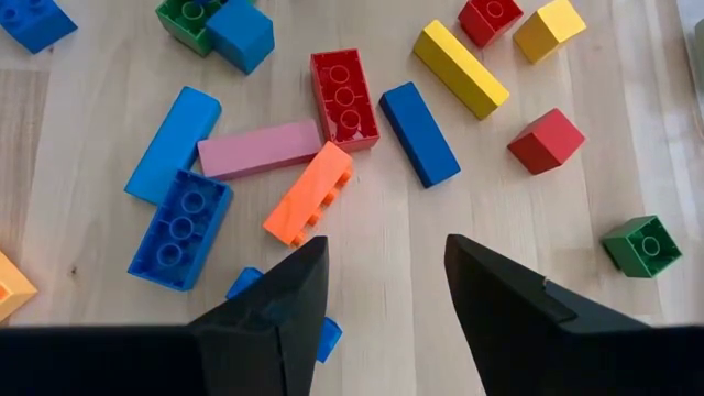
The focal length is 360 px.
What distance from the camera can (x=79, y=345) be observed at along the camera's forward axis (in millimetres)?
35

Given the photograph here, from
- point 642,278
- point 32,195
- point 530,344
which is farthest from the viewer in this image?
point 642,278

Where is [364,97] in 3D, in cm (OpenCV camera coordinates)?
(1.0, -6.6, 23.5)

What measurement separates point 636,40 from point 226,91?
34.2cm

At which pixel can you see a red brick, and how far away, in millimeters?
[343, 98], 236 millimeters

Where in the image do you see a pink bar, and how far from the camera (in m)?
(261, 149), 0.224 m

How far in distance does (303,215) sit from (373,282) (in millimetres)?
68

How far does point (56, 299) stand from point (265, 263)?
0.391ft

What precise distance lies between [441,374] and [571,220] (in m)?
0.146

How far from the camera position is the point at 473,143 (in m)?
0.262

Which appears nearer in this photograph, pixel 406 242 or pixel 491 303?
pixel 491 303

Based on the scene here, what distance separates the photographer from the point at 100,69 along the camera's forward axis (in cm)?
23.3

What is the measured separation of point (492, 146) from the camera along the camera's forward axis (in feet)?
0.867

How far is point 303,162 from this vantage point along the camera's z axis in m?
0.238

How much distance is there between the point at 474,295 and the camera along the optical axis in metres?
0.085

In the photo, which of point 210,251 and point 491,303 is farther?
point 210,251

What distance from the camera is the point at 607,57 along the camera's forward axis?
0.970 ft

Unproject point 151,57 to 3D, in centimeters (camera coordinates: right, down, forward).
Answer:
(-13.4, -9.4, 23.9)

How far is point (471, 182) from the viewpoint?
256 mm
